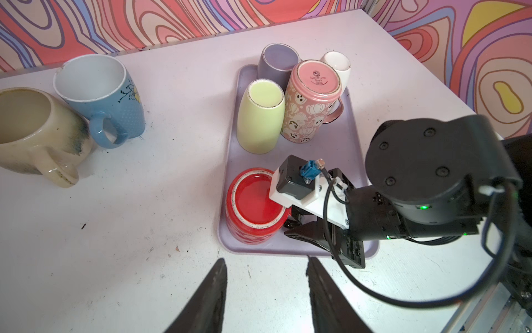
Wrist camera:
To bring the fingertips to the pale green mug located at 261,111, the gripper must move 0.6 centimetres to the left, 2.9 centimetres up and 21.3 centimetres forward.
The side-to-side move that centers the gripper on the lavender plastic tray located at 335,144 is 14.7 centimetres to the right.
Lining up the fingers on the pink patterned mug located at 313,93 means moving them 7.2 centimetres to the right and 5.1 centimetres up.
Pointing the TCP at the blue floral mug located at 93,82 means moving it in the image up.
The TCP must translate sideways to align with the blue floral mug located at 93,82, by 25.9 centimetres to the left.
The approach-axis offset between the TCP and the blue floral mug located at 93,82 is 24.3 centimetres.
Projected onto the approach axis, the distance from the fingertips to the lavender plastic tray comes to 30.5 centimetres.
